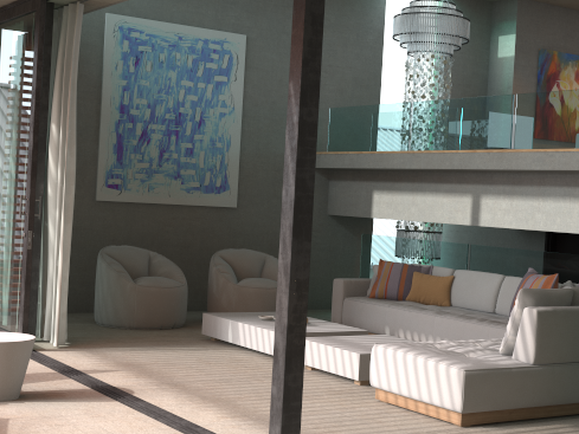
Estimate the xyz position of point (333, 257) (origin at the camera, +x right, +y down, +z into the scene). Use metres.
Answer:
(0.56, 0.51, 13.28)

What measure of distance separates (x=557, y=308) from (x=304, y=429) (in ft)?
6.24

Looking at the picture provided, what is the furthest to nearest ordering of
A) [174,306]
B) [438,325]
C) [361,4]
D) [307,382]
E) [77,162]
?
[361,4] > [77,162] > [174,306] > [438,325] > [307,382]

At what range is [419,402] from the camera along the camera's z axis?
22.4 ft

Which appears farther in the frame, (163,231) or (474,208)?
(163,231)

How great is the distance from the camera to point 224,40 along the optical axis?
12.3 meters

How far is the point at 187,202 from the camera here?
12.2 metres

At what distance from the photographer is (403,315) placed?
32.1ft

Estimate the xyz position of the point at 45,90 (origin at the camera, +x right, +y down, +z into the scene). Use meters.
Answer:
(-2.10, -1.10, 9.25)

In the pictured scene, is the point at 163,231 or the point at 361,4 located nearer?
the point at 163,231

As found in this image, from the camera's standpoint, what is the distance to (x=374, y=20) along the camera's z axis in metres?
13.5

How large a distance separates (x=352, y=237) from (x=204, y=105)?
2642mm

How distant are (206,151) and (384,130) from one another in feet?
6.82

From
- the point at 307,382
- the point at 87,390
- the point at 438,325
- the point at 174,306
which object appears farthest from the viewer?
the point at 174,306

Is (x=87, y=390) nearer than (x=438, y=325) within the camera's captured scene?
Yes

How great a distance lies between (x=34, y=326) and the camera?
30.5 feet

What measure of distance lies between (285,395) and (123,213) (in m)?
6.66

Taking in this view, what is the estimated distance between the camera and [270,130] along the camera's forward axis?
12736mm

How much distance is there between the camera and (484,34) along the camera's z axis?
1442 cm

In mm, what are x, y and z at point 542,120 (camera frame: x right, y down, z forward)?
(2430, -933, 9874)

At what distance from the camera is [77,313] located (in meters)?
11.5

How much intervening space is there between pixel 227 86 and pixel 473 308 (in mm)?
4202

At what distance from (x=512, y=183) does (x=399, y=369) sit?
12.9ft
